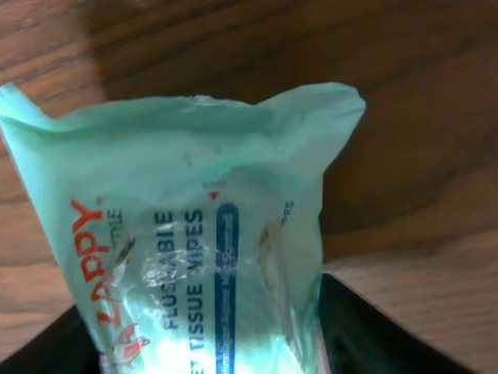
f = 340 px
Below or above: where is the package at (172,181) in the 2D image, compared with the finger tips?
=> above
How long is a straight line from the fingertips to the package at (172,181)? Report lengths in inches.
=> 1.6
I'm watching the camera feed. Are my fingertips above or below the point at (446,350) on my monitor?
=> above
